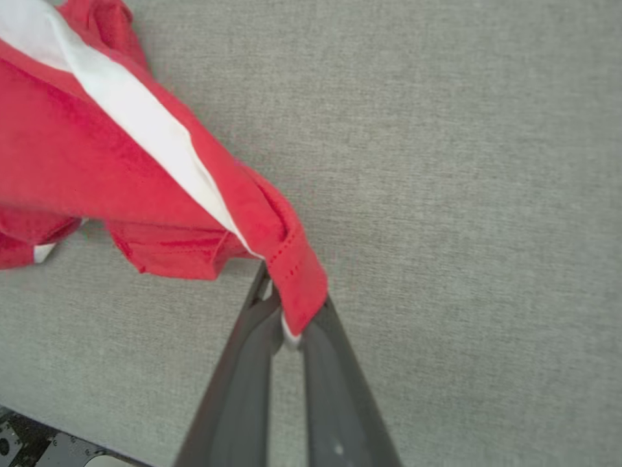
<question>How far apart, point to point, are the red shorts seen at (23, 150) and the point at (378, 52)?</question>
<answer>The distance from the red shorts seen at (23, 150) to the point at (378, 52) is 0.167 m.</answer>
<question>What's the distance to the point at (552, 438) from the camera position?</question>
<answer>The point at (552, 438) lies at roughly 0.144 m from the camera.</answer>
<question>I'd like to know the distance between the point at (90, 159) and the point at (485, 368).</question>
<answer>The distance of the point at (90, 159) from the point at (485, 368) is about 0.186 m.</answer>
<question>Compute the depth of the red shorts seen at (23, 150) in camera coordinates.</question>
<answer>The red shorts seen at (23, 150) appears at a camera distance of 0.113 m.</answer>
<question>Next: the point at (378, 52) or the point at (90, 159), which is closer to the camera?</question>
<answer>Of the point at (378, 52) and the point at (90, 159), nearest the camera position is the point at (90, 159).</answer>
